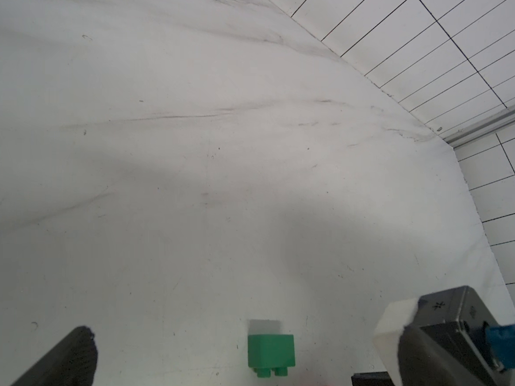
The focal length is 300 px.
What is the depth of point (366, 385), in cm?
23.0
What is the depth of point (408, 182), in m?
0.511
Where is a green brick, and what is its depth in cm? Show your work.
Position in the image: (269, 349)
Edges: (247, 355), (294, 355)
Size in the image = 294 - 247 = 47 px
True size ≈ 3.5 cm
Distance = focal length * true size / size in the image = 300 * 3.5 / 47 = 22.3 cm
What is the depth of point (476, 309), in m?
0.162
